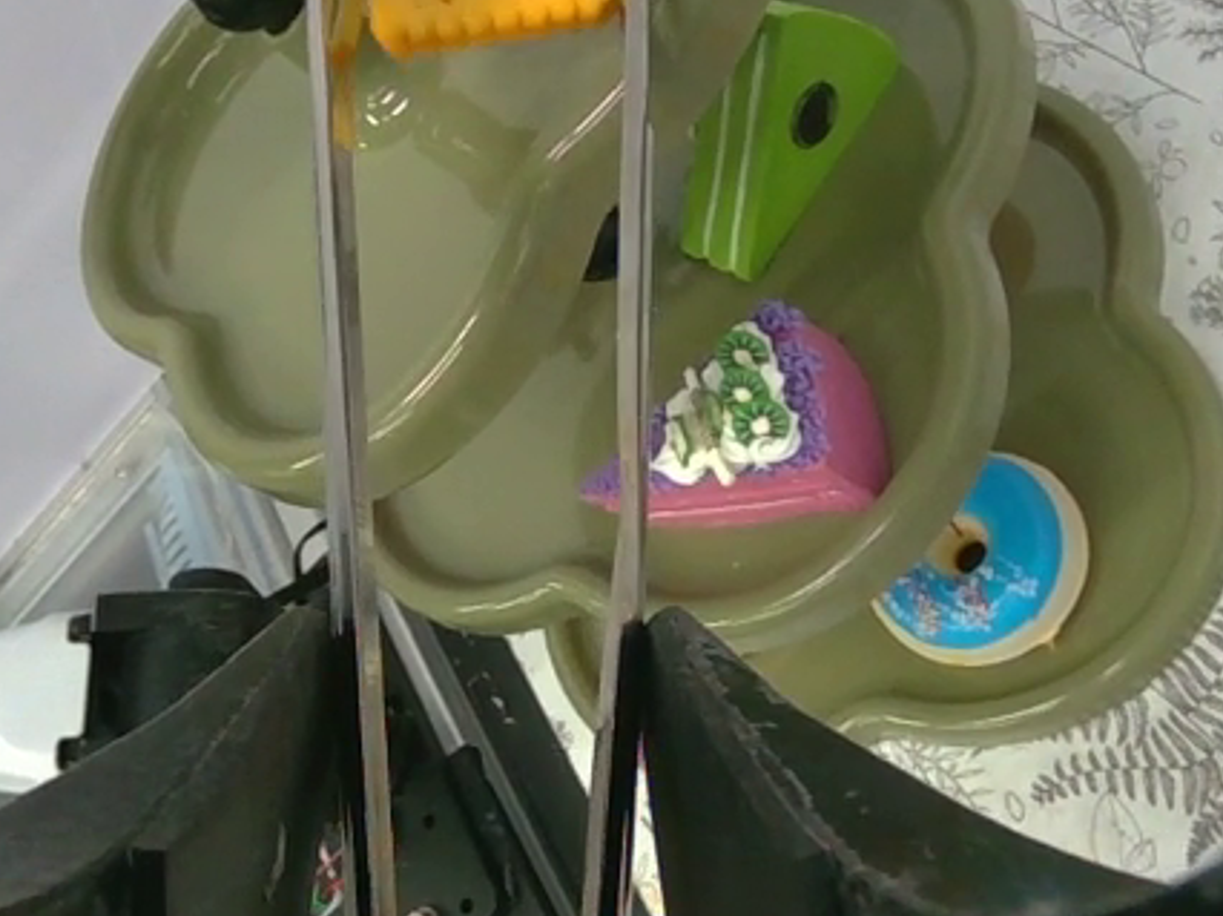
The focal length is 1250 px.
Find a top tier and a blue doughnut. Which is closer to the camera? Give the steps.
Top tier: at (486, 142), depth ≈ 25.6 cm
Blue doughnut: at (977, 615), depth ≈ 37.5 cm
Depths: 25.6 < 37.5
Answer: top tier
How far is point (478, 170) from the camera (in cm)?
25.4
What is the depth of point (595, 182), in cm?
22.9
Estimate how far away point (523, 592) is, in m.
0.345
